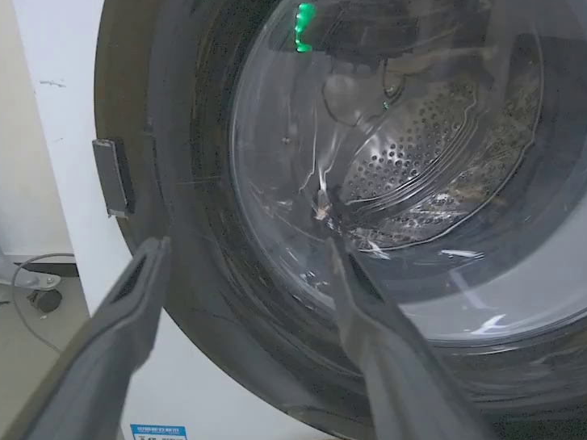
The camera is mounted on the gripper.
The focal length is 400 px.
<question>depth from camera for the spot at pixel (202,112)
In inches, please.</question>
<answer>11.7 inches.</answer>
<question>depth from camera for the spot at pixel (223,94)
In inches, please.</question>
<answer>11.8 inches.</answer>
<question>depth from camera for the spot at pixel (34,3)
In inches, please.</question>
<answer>10.3 inches.</answer>
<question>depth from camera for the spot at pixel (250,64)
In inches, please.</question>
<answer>11.9 inches.</answer>
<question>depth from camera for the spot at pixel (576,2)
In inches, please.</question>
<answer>11.6 inches.</answer>
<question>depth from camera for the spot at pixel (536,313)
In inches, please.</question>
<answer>16.2 inches.</answer>
